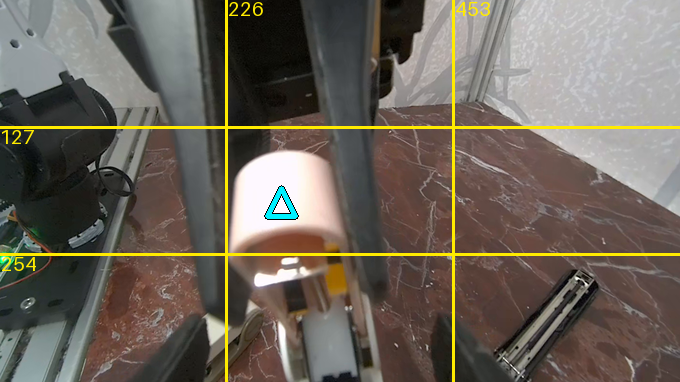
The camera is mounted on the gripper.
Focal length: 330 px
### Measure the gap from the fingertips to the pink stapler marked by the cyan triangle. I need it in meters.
0.057

